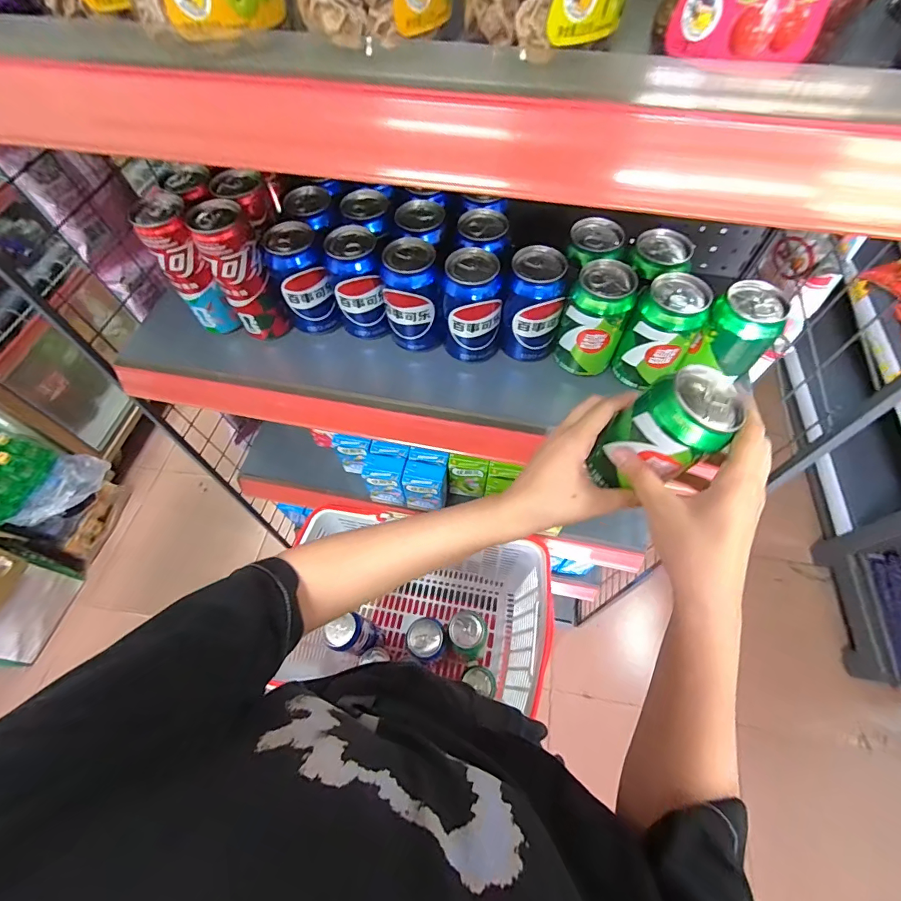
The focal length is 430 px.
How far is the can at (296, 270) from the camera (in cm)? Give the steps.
Edges: (286, 221), (315, 333)
Physical size ≈ 13.3 cm
Size in the image = √((315 - 286)² + (333 - 221)²) = 116 px
Distance = focal length · physical size / size in the image = 430 · 13.3 / 116 = 49.3 cm
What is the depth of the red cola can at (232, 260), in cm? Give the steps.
Edges: (206, 199), (274, 338)
Physical size ≈ 17.2 cm
Size in the image = √((274 - 206)² + (338 - 199)²) = 155 px
Distance = focal length · physical size / size in the image = 430 · 17.2 / 155 = 47.7 cm
